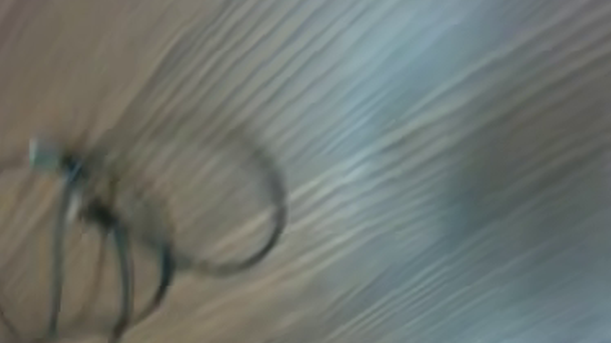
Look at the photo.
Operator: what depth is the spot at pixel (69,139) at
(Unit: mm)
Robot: About 371 millimetres.
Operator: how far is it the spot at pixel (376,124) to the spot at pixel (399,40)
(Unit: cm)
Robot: About 4.9 centimetres.
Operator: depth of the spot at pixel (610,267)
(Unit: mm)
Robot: About 294 millimetres.
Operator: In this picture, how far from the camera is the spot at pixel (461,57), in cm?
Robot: About 29.8 centimetres.
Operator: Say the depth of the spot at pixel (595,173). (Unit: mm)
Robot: About 289 millimetres.
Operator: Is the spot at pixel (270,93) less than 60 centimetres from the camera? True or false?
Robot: True.
